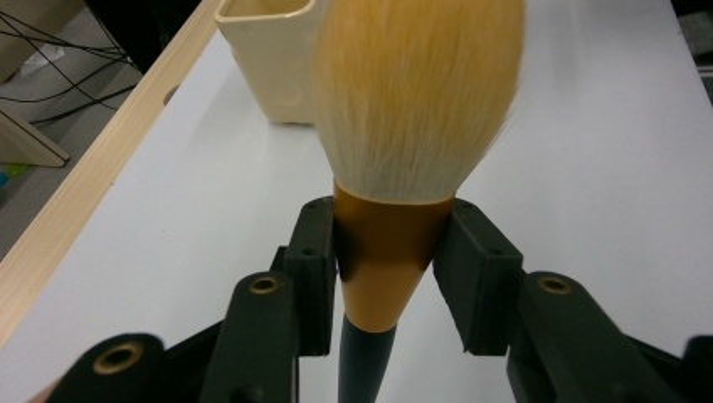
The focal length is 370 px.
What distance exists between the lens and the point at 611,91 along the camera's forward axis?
0.31 m

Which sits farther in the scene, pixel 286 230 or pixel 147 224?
pixel 147 224

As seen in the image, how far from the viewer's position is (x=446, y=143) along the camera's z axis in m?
0.07

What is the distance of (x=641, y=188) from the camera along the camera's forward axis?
0.833ft

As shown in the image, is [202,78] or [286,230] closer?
[286,230]

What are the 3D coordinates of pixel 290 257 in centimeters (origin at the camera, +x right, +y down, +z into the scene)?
(-1.3, 1.1, 7.4)

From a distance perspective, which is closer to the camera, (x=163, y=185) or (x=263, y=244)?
(x=263, y=244)

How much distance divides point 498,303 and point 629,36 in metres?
0.40

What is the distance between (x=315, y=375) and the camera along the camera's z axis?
0.22 m

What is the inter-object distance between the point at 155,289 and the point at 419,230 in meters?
0.27

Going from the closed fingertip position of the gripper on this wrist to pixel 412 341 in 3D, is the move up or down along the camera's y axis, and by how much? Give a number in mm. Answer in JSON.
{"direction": "down", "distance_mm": 79}

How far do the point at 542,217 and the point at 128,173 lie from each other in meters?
0.37

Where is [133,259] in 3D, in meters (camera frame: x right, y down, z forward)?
(-0.183, 0.047, 0.298)

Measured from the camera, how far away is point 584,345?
5.2 centimetres

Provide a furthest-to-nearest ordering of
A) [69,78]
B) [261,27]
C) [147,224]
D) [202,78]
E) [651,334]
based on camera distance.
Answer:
[69,78] > [202,78] > [147,224] > [261,27] > [651,334]

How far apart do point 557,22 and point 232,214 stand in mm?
369

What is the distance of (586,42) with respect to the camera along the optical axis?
345 millimetres

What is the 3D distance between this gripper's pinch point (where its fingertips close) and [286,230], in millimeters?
186

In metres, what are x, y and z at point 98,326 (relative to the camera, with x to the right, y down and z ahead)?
(-0.192, 0.093, 0.269)

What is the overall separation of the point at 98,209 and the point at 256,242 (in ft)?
0.57

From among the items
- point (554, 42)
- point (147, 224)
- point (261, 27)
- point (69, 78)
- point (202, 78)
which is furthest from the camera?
point (69, 78)

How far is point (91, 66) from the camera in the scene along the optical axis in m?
1.87

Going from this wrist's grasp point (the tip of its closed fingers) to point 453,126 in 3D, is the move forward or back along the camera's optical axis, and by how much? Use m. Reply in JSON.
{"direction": "back", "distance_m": 0.050}

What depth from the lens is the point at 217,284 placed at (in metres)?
0.27

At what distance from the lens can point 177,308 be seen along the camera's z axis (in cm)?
26.6

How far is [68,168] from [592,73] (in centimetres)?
179.5

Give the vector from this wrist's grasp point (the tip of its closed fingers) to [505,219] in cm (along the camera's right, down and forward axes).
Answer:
(9.6, 0.5, 14.6)
